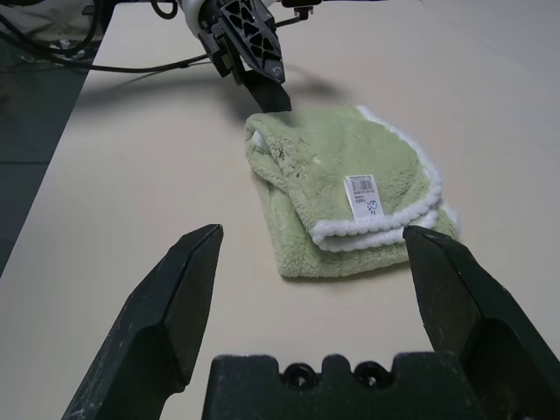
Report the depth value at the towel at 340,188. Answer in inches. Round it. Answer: approximately 10 inches
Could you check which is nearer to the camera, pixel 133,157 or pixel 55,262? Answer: pixel 55,262
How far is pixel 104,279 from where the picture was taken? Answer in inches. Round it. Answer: approximately 9 inches
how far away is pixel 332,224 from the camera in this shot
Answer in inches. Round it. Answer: approximately 9 inches
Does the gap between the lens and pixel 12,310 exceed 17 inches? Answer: no
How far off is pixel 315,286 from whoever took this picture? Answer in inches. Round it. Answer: approximately 9 inches
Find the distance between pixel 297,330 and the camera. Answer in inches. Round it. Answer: approximately 9 inches
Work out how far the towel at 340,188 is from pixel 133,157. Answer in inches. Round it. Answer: approximately 8 inches
